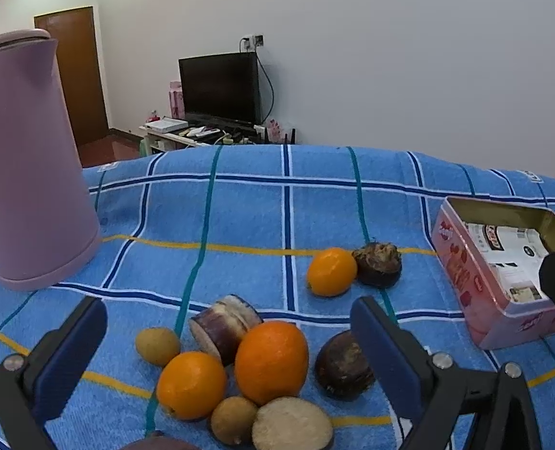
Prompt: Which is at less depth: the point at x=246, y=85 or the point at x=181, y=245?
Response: point at x=181, y=245

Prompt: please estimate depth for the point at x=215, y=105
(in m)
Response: 1.82

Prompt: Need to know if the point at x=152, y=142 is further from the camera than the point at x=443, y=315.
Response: Yes

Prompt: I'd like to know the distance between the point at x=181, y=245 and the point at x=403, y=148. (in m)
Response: 1.30

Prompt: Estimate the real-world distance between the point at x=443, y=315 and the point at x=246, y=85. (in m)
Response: 1.66

